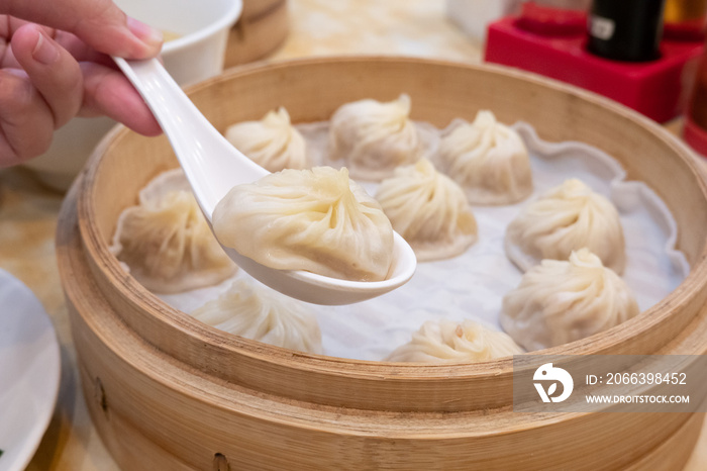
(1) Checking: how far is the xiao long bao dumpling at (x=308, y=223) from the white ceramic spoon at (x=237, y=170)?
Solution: 4.9 cm.
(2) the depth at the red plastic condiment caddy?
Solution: 52.5 cm.
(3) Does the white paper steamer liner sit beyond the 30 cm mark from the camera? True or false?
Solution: True.
